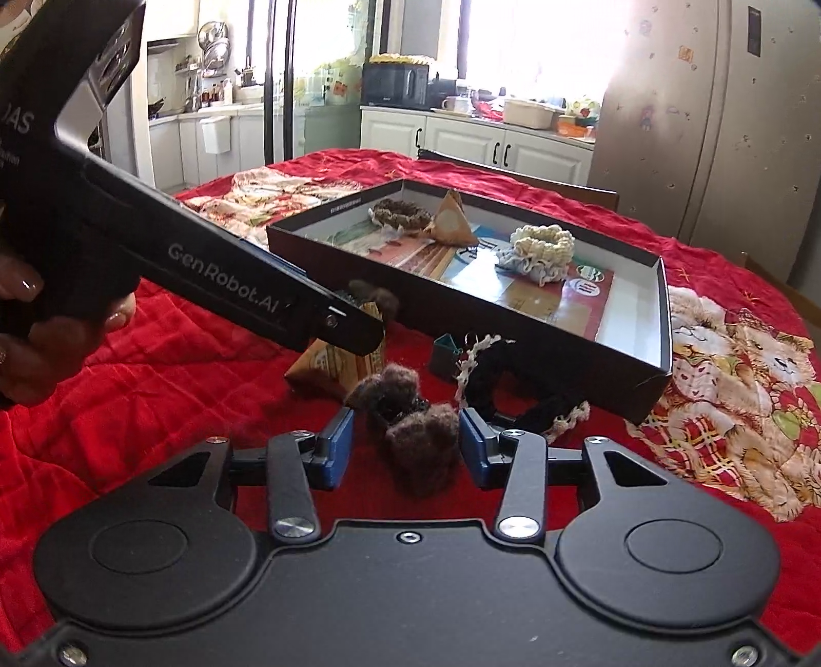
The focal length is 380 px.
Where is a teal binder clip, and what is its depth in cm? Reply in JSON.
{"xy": [447, 354], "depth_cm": 21.7}
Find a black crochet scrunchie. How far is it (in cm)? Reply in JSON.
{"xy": [508, 385], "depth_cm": 21.5}
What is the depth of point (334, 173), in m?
0.61
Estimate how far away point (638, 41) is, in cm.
85.8
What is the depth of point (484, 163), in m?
1.78
